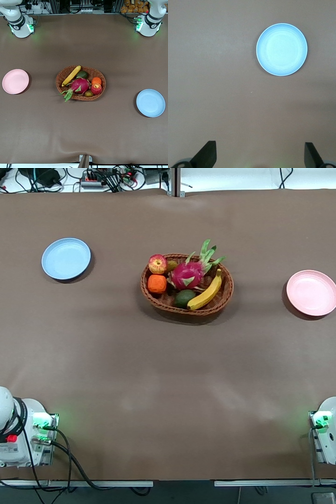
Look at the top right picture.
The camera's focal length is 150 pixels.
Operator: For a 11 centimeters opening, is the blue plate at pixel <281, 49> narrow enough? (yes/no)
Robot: no
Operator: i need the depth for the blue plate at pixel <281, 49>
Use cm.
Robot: Its depth is about 59.6 centimeters.
